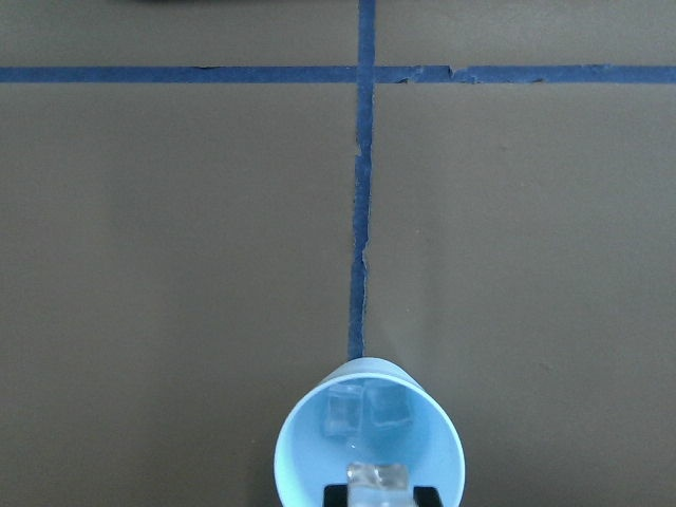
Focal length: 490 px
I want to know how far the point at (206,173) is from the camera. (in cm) 29.0 cm.
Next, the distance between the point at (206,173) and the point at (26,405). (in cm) 18.0 cm.
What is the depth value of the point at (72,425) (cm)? 29.5 cm.
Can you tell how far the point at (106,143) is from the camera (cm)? 29.5 cm.
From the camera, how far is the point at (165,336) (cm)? 29.1 cm.
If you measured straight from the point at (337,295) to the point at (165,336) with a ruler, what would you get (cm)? 10.6 cm.
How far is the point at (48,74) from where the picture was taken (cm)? 29.9 cm.
